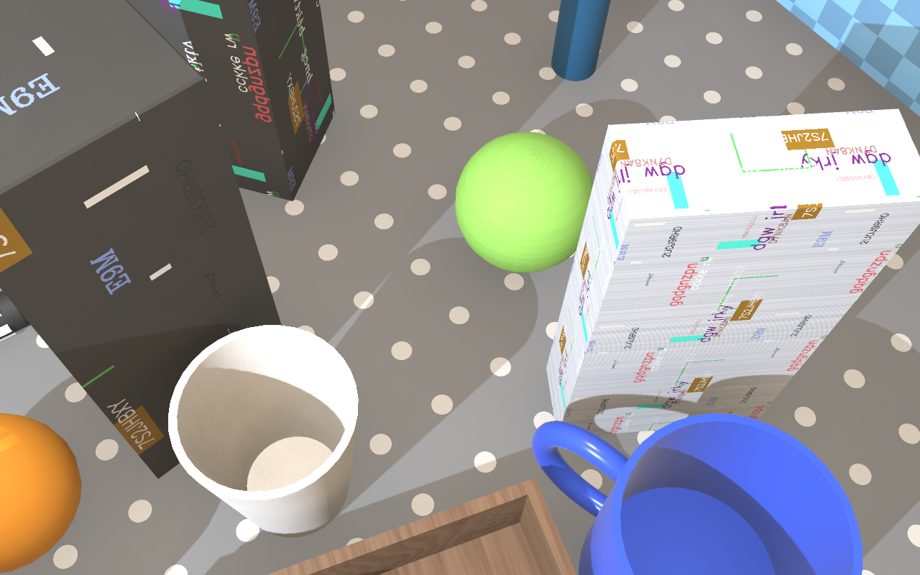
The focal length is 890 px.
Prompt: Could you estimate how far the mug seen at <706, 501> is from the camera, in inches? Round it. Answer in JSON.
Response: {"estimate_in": 15}

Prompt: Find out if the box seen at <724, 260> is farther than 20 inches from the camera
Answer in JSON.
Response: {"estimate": false}

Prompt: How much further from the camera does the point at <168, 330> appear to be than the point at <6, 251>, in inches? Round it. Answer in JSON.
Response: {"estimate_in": 3}

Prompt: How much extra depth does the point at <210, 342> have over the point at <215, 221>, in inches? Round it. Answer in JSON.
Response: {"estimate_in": 2}

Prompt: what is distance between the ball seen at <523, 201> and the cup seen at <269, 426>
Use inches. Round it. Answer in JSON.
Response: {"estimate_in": 6}

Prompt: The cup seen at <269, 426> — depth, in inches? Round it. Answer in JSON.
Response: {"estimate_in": 15}

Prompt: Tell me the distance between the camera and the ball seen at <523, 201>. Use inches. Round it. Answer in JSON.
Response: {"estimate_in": 15}

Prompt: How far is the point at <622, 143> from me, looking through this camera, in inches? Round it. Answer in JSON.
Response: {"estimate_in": 10}

